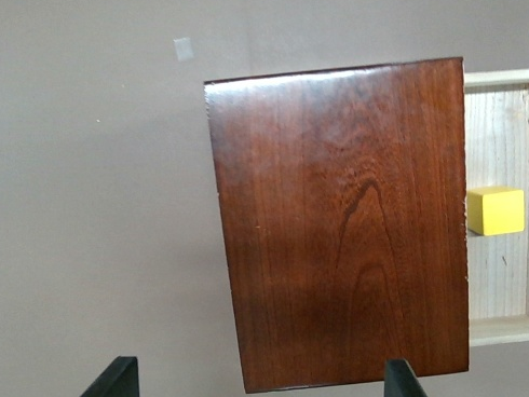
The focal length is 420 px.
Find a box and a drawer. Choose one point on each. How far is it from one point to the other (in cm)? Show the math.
Box: pixel (339, 220), depth ≈ 43.7 cm
Drawer: pixel (506, 285), depth ≈ 54.7 cm
Difference in the image plane ≈ 25.0 cm
Depth difference = 54.7 − 43.7 = 11.0 cm
Straight-line distance = √(difference in the image plane² + depth difference²) = √(25.0² + 11.0²) = 27.3 cm
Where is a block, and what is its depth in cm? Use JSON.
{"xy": [494, 210], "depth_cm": 47.7}
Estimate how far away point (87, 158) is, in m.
0.629
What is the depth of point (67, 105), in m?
0.614
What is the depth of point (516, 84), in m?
0.500
